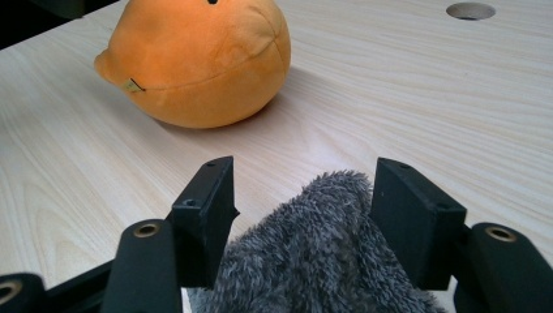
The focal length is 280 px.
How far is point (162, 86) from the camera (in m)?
0.193
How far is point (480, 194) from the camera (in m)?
0.172
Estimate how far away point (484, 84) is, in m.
0.239
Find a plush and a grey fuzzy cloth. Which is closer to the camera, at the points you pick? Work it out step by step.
Plush: at (194, 58), depth ≈ 18.3 cm
Grey fuzzy cloth: at (279, 268), depth ≈ 13.2 cm
Depths: 13.2 < 18.3
Closer to the camera: grey fuzzy cloth
